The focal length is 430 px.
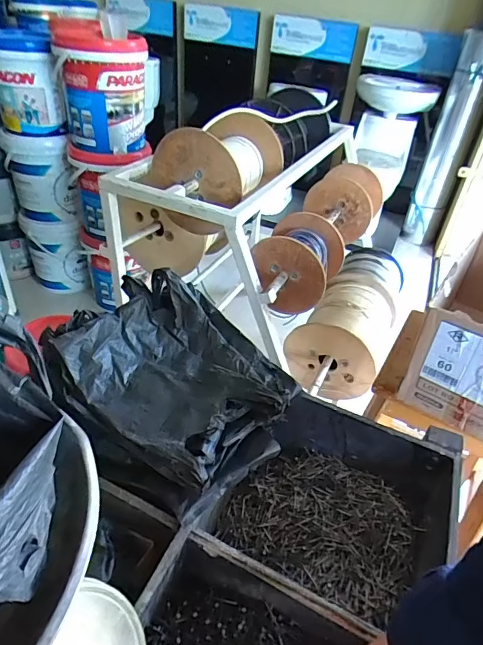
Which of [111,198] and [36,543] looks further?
[111,198]

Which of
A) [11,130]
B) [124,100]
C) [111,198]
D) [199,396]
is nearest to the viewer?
[199,396]

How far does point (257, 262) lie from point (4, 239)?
164.8 cm

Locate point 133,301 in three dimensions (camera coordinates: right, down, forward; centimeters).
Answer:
(-16.6, -3.2, 66.8)

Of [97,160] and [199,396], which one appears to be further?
[97,160]

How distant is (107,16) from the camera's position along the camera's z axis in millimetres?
1531

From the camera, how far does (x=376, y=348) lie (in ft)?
4.84

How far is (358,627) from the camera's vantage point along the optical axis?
46.6 cm

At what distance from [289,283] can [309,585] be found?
0.68 m

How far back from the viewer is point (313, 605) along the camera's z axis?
481 millimetres

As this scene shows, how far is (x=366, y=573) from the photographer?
63.1cm

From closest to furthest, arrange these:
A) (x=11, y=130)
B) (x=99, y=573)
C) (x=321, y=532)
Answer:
(x=99, y=573), (x=321, y=532), (x=11, y=130)

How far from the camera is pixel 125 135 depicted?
160.8 centimetres

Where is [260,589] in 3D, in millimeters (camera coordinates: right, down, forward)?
(22, 318, 517)

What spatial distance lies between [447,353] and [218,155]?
0.69m

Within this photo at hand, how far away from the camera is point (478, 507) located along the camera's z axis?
855 mm

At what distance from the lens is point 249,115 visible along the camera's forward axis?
1196mm

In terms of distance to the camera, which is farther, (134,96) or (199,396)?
(134,96)

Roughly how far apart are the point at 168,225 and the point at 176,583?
998 mm

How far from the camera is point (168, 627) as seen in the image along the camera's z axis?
0.50 meters

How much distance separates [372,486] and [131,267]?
1.44m

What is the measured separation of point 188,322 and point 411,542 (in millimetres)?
472

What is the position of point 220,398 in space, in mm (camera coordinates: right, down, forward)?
(-29, 104, 595)
